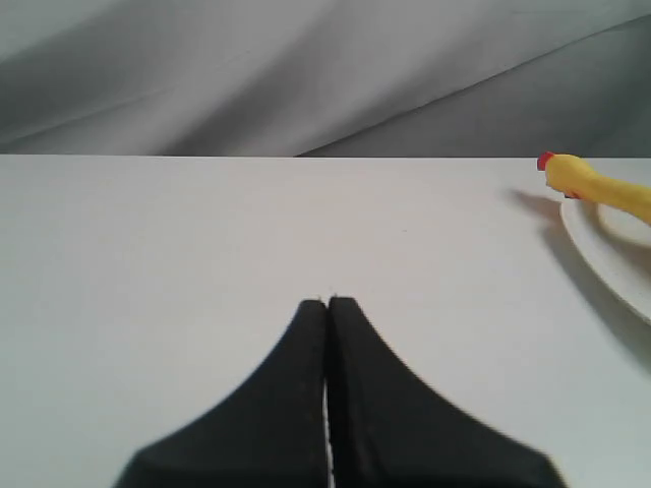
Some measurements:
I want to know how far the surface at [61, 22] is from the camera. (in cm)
79.0

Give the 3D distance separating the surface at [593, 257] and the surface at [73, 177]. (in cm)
56.4

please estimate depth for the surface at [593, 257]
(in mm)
437

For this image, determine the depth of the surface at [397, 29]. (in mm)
802

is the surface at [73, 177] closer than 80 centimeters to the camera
yes

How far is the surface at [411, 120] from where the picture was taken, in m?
0.884

